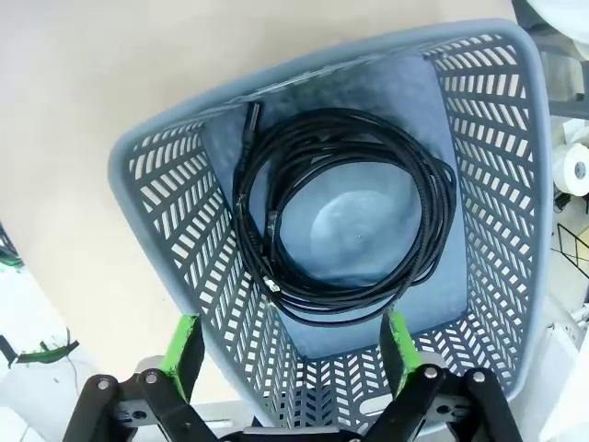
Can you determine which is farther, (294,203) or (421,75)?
(294,203)

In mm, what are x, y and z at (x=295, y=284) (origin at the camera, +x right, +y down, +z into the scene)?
(1, 52, 301)

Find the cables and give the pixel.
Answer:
(345, 215)

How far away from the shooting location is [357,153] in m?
0.237

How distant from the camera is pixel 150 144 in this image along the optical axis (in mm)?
166

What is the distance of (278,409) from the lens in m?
0.255

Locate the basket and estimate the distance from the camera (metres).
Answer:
(189, 239), 0.200 metres

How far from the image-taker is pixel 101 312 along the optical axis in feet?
1.143

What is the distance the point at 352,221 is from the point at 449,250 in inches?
4.14

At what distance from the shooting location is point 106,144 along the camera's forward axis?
10.33 inches

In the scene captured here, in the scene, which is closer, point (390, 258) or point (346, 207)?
point (346, 207)

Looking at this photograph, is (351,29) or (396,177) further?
(396,177)

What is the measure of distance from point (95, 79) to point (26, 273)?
0.460 m

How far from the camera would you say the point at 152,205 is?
168 mm

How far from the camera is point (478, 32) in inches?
4.58

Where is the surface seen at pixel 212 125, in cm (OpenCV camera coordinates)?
(-6.6, -8.1, 25.2)

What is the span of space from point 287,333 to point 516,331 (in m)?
0.227

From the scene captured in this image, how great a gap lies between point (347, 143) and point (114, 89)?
203mm

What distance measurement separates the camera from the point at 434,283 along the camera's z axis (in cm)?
31.7
